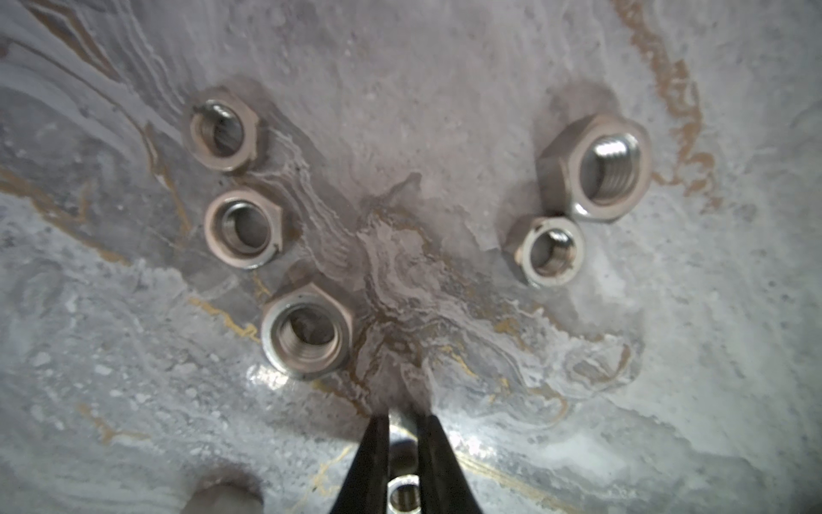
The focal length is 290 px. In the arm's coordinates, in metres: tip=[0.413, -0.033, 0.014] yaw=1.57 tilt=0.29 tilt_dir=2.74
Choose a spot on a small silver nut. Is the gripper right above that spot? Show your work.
Small silver nut: pixel (244, 218)
Spot straight below the gripper: (403, 425)
Offset right in the image ≈ -0.043 m
Offset up in the image ≈ 0.065 m
Image right, in the arm's axes = (cos(yaw), sin(yaw)) = (cos(1.57), sin(1.57)) = (0.001, 1.000)
Image up, in the arm's axes = (-sin(yaw), cos(yaw)) = (-1.000, 0.001)
Move = offset right × image right + offset up × image up = -0.043 × (0.001, 1.000) + 0.065 × (-1.000, 0.001) = (-0.065, -0.043) m
New position = tip + move = (0.413, -0.033) + (-0.065, -0.043) = (0.348, -0.076) m
Distance to move = √((-0.065)² + (-0.043)²) = 0.078 m
Lined up (within 0.02 m)? 0.078 ≥ 0.02, so no
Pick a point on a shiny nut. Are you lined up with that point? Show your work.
Shiny nut: pixel (221, 132)
Spot straight below the gripper: (403, 425)
Offset right in the image ≈ -0.047 m
Offset up in the image ≈ 0.085 m
Image right, in the arm's axes = (cos(yaw), sin(yaw)) = (cos(1.57), sin(1.57)) = (0.001, 1.000)
Image up, in the arm's axes = (-sin(yaw), cos(yaw)) = (-1.000, 0.001)
Move = offset right × image right + offset up × image up = -0.047 × (0.001, 1.000) + 0.085 × (-1.000, 0.001) = (-0.085, -0.047) m
New position = tip + move = (0.413, -0.033) + (-0.085, -0.047) = (0.328, -0.080) m
Distance to move = √((-0.085)² + (-0.047)²) = 0.097 m
Lined up (within 0.02 m)? 0.097 ≥ 0.02, so no
